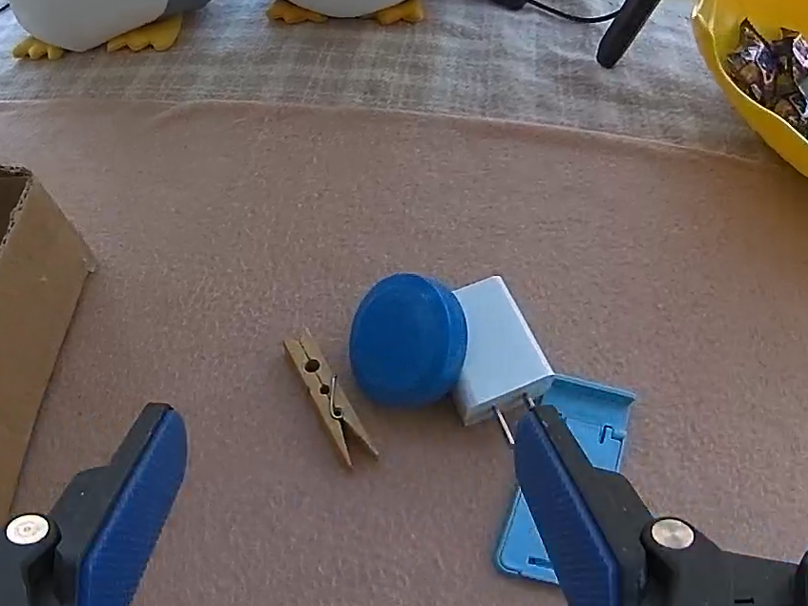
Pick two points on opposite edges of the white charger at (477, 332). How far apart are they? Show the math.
Physical span: about 4.9 cm
Endpoints: (457, 288), (512, 405)
Span in the image = sqrt((512 - 457)^2 + (405 - 288)^2) = 129 px
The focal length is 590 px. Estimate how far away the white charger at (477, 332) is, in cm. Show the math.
Distance = focal length * physical span / span in the image = 590 * 4.9 / 129 = 22.4 cm
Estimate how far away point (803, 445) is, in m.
0.186
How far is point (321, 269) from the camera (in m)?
0.260
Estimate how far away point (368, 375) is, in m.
0.216
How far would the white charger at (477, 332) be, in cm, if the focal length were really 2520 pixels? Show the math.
Distance = focal length * physical span / span in the image = 2520 * 4.9 / 129 = 95.7 cm
